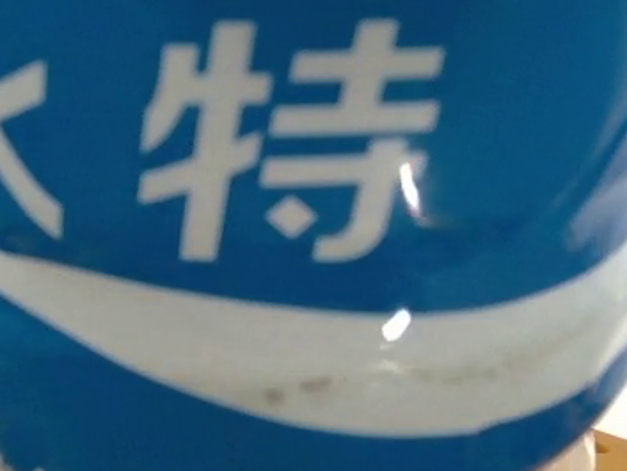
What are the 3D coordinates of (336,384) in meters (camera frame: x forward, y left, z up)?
(0.060, -0.002, -0.013)

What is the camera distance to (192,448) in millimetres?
59

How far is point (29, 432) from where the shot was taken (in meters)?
0.061

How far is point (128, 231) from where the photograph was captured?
0.058 meters

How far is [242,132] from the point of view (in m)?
0.057

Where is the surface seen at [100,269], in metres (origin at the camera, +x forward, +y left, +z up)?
(0.059, 0.018, -0.003)

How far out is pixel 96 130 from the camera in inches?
2.20

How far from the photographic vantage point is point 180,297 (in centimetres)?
5.8

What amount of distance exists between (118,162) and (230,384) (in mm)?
21

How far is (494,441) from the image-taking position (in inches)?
2.61

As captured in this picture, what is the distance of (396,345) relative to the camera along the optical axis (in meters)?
0.062

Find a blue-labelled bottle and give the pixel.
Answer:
(247, 118)

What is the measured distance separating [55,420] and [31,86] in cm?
2.8
